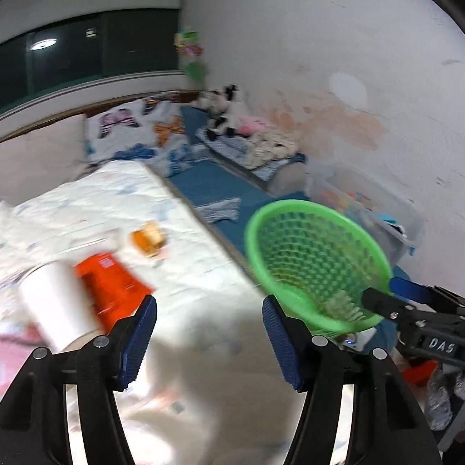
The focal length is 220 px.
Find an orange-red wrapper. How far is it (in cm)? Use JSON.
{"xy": [111, 283], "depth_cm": 23.9}
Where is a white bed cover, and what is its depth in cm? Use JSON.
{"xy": [172, 286], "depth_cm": 25.8}
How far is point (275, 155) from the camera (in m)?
0.888
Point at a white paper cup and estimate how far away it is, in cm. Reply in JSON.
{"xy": [59, 304], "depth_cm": 16.5}
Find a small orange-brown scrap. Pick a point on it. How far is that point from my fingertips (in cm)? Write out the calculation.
Where the fingertips would meet: pixel (207, 300), depth ~ 13.1 cm
Small orange-brown scrap: pixel (147, 240), depth ~ 28.6 cm
Forward = object depth - fingertip depth = 28.6 - 13.1 = 15.5 cm
Right of the fingertips ~ -7.9 cm
Down from the fingertips ~ -3.9 cm
Total distance = sqrt(forward**2 + right**2 + down**2) = sqrt(15.5**2 + (-7.9)**2 + (-3.9)**2) = 17.8 cm
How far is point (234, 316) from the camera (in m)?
0.228
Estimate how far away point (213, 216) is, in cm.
86.1
